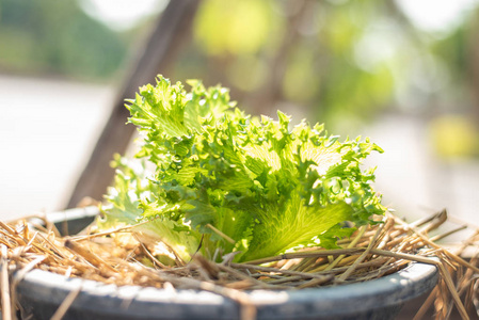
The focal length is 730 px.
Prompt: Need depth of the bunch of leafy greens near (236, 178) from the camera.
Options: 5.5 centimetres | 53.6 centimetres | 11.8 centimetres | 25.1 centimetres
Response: 53.6 centimetres

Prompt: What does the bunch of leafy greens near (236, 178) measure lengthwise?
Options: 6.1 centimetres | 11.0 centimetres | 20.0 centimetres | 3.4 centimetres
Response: 20.0 centimetres

